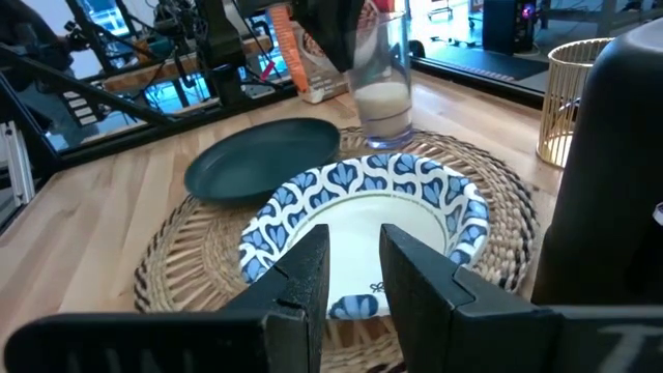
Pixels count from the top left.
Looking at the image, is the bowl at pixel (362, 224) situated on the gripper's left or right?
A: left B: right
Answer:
B: right
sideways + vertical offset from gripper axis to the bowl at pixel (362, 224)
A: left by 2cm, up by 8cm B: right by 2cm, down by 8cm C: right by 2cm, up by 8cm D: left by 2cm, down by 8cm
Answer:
B: right by 2cm, down by 8cm
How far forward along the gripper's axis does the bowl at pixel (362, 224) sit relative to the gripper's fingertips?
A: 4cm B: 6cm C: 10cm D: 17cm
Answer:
D: 17cm
